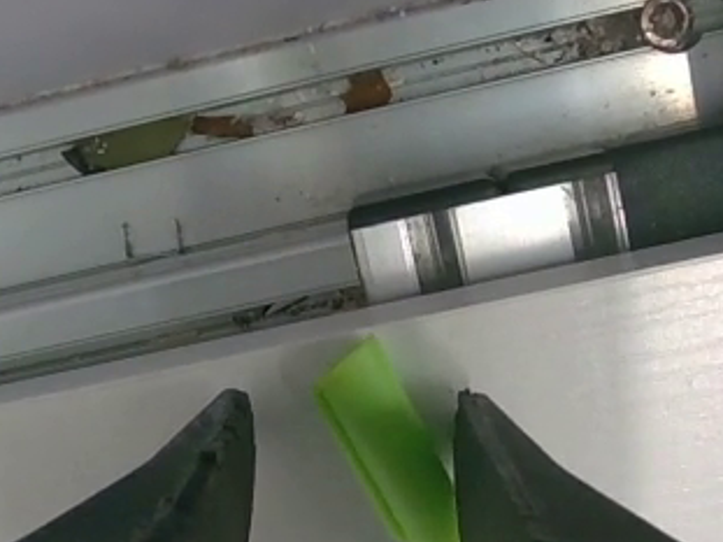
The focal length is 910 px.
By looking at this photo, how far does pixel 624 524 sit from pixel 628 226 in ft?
0.29

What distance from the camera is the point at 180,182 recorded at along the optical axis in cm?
19.2

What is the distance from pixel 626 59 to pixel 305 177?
0.230ft

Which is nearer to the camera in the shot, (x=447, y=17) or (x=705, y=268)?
(x=705, y=268)

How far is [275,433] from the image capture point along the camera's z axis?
155 mm

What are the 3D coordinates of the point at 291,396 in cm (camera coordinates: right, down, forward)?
(-1.2, 2.1, 15.4)

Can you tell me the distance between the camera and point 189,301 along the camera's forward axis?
0.17 metres

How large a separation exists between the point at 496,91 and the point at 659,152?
3.8cm

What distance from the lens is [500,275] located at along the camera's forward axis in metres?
0.17

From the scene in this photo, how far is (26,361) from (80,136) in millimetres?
49

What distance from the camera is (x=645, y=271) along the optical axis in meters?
0.15

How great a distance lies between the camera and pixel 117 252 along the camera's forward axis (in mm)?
194

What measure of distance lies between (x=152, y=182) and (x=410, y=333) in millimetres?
73

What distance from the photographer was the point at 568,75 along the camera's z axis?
0.607ft

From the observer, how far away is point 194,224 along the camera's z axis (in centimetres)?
19.3

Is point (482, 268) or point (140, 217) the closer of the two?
point (482, 268)

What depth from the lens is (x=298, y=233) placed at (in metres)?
0.18

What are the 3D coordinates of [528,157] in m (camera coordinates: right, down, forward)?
(0.035, -0.024, 0.187)

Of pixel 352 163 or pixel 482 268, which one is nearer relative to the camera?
pixel 482 268

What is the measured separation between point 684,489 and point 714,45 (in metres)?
0.09

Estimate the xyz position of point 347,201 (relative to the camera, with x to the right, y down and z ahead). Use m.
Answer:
(-0.003, -0.015, 0.190)
